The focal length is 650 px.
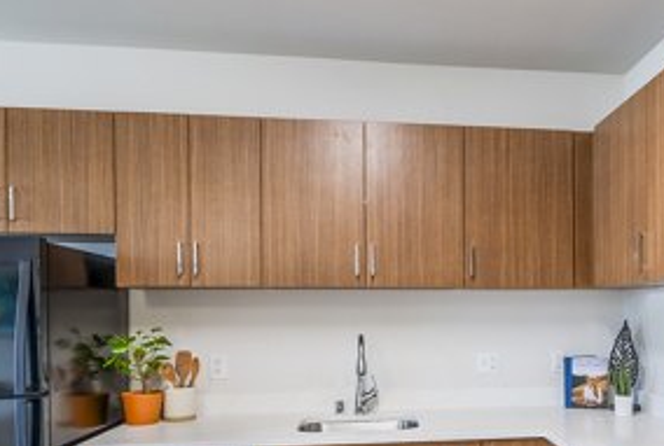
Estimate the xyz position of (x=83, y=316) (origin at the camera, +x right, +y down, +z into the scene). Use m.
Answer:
(-0.93, 0.38, 2.74)

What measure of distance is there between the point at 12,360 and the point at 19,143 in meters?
0.97

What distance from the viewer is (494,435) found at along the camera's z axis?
2.43 metres

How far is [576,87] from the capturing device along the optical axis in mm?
3232

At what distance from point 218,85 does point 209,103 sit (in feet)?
0.32

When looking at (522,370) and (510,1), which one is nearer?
(510,1)

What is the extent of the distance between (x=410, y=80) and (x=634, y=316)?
62.3 inches

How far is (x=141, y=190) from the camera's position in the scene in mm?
2909

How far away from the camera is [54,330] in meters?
2.50

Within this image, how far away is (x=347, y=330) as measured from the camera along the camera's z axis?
10.2 feet

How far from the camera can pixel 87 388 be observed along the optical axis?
2730 millimetres

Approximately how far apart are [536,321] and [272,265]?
1299 millimetres

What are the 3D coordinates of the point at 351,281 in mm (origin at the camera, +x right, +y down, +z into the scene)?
(95, 255, 2824)

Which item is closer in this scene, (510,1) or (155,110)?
(510,1)

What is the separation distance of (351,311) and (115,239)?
104cm

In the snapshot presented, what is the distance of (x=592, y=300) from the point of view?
10.1 feet

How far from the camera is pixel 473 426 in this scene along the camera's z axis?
257cm

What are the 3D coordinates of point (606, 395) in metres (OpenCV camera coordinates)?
(1.28, 0.80, 2.81)

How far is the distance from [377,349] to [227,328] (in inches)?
27.4

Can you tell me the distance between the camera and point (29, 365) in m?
2.37
